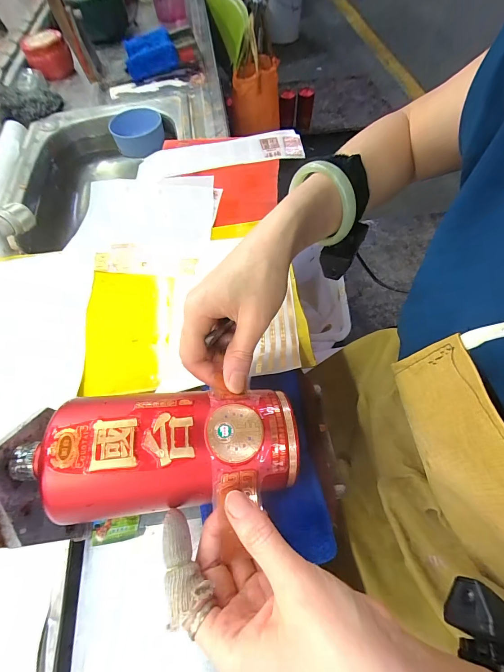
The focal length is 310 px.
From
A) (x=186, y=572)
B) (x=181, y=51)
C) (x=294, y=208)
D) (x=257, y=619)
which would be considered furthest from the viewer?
(x=181, y=51)

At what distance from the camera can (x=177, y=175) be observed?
0.546m

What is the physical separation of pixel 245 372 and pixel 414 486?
0.663ft

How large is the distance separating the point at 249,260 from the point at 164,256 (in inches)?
10.03

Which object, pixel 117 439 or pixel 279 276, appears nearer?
pixel 117 439

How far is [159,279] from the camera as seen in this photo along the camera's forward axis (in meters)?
0.427

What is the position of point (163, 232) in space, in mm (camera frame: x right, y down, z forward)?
(-136, -158, 470)

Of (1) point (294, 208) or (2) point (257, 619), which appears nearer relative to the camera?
(2) point (257, 619)

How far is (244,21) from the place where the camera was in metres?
0.867

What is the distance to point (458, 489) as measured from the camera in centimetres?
19.7

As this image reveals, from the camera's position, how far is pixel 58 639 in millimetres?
249

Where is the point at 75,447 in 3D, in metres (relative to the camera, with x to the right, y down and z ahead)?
(-0.110, 0.069, 0.192)

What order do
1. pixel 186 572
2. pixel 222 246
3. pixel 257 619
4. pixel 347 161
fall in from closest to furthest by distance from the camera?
pixel 257 619, pixel 186 572, pixel 347 161, pixel 222 246

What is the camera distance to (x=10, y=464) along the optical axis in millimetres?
214

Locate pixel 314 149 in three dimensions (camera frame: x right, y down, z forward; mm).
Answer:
(385, -1148, 1891)

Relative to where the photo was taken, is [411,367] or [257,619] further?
[411,367]

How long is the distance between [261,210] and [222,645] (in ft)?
1.601

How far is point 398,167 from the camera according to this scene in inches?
12.36

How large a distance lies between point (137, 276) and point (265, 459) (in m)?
0.328

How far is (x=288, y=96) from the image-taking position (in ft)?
5.631

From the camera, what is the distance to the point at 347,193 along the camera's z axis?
0.884ft

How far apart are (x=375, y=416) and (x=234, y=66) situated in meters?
1.178

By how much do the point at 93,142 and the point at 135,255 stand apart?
1.494 feet
